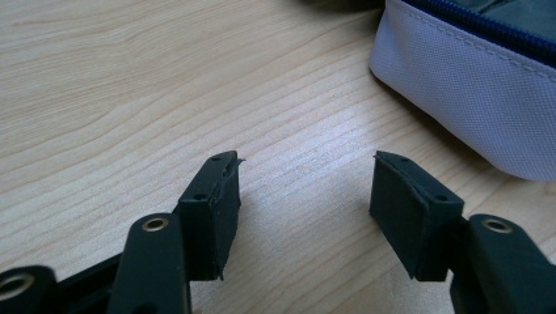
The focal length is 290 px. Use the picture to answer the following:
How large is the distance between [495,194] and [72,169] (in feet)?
0.565

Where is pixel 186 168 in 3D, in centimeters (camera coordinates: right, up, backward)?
(-3.8, -0.5, -11.9)

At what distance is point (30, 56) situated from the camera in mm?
153

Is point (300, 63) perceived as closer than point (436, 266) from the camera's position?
No

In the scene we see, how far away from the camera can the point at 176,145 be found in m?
0.124

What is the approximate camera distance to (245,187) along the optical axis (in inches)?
4.49

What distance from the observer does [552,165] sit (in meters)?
0.091

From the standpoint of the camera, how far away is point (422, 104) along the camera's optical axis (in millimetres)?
122

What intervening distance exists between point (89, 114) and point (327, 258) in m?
0.124

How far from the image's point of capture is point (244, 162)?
120 millimetres

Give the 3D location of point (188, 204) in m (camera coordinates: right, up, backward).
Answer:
(-0.021, -0.011, -0.068)

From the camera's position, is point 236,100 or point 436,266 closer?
point 436,266

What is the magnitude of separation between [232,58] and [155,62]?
0.136 feet

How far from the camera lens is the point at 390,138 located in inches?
4.97

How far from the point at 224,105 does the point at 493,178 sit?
0.395ft

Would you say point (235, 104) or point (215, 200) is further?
point (235, 104)

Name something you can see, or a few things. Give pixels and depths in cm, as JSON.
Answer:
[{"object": "wooden table", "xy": [99, 85], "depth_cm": 14.3}]

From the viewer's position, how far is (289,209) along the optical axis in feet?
0.359
